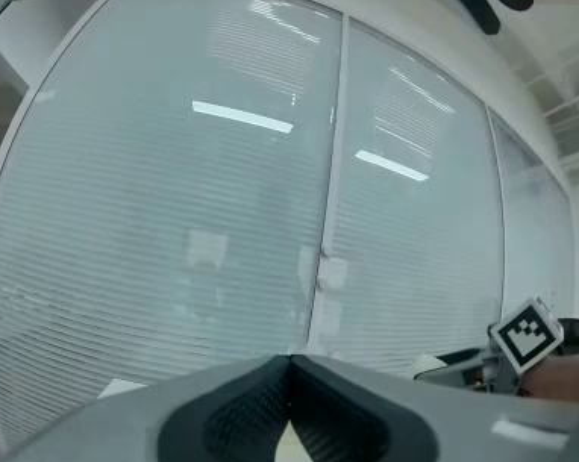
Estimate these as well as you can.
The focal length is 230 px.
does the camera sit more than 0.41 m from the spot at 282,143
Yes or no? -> Yes.
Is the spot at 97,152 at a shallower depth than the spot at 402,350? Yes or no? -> Yes.
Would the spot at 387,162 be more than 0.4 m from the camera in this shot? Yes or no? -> Yes.
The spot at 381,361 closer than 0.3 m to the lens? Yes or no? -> No.
